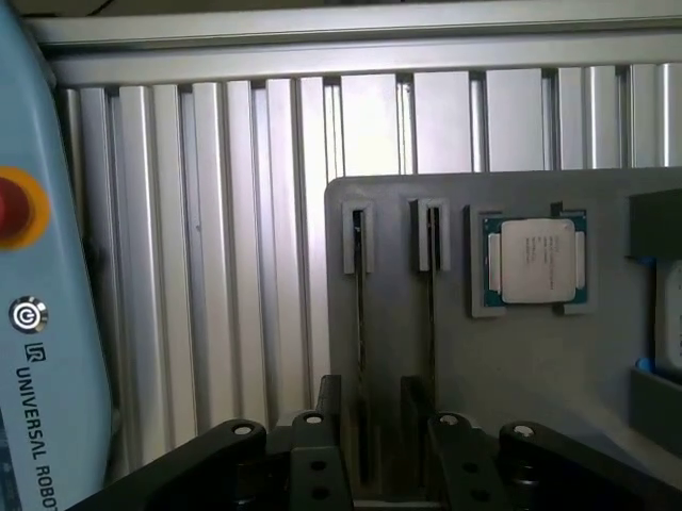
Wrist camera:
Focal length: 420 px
Question: Can you tell how far the grey holder at <533, 373> is from the camera? (in cm) Just the number.
Answer: 22.5

Question: Looking at this photo, what's the depth of pixel <146, 414>? (in cm) Just the number.
Answer: 23.4

Question: Could you check which is nearer to the camera, the blue teach pendant at <43, 319> or pixel <635, 93>?
Answer: blue teach pendant at <43, 319>

Question: Distance from camera to the square silver processor chip at <530, 261>: does it exceed 50 cm? (Y/N)
Answer: N

Question: What distance is pixel <309, 325> from the camera at? (in cm) Just the number.
Answer: 23.4

Question: Depth of pixel <650, 56> from the viewer? (in cm) Just the number.
Answer: 22.8

Question: If you stretched a string from the square silver processor chip at <530, 261> straight to the blue teach pendant at <43, 319>, how long would it be? (in cm) Just the number.
Answer: 23.6

Question: What is the depth value of pixel <258, 191>? (in cm) Just the number.
Answer: 23.4

